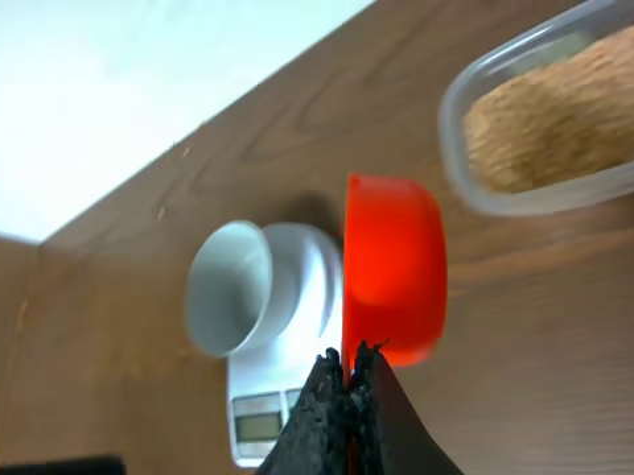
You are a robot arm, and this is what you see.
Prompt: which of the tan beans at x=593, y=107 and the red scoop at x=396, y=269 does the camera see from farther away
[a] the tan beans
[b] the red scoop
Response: [a] the tan beans

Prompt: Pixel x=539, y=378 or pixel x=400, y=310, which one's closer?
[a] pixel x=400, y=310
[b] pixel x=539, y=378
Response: [a] pixel x=400, y=310

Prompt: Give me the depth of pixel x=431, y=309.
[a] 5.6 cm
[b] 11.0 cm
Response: [b] 11.0 cm

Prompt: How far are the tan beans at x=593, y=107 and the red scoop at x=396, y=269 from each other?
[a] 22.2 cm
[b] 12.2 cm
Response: [a] 22.2 cm

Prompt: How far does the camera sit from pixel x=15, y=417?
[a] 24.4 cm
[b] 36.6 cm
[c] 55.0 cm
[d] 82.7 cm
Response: [d] 82.7 cm

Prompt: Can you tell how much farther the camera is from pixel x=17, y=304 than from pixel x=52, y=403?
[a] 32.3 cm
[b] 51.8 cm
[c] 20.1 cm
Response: [c] 20.1 cm

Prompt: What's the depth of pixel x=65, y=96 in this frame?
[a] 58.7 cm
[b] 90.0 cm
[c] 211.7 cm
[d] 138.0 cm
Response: [a] 58.7 cm

